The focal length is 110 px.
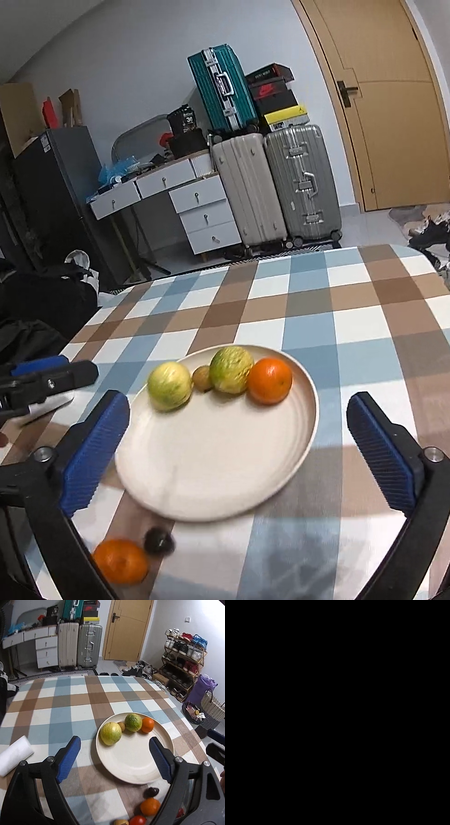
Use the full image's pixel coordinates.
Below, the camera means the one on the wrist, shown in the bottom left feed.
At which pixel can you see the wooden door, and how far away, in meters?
(126, 629), 1.711 meters

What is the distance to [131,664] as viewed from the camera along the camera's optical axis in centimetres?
215.0

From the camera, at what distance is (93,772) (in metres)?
0.196

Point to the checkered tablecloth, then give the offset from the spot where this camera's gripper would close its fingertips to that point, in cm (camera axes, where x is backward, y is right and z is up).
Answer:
(62,710), offset (-17.0, -15.7, 3.3)

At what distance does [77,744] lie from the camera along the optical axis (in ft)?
0.350

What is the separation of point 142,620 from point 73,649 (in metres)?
1.665

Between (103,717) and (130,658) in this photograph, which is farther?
(130,658)

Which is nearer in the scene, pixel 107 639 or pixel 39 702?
pixel 39 702

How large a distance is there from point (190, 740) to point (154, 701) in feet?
0.724

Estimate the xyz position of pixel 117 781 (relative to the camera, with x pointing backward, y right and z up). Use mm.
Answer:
(-187, 9, -145)

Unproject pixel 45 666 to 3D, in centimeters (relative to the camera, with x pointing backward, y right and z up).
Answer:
(-132.8, -105.9, 70.7)

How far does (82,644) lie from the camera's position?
1289mm

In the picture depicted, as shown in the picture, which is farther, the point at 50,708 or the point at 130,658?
the point at 130,658

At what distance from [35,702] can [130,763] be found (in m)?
0.357

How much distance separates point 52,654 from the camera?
1.229 meters

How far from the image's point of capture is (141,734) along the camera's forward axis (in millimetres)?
281

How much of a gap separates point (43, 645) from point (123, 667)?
58.98 inches

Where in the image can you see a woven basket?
(212,705)

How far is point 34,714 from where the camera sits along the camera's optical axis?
26.8 centimetres

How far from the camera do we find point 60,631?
1024 mm

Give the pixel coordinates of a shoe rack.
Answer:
(183, 657)

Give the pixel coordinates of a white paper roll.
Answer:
(13, 755)
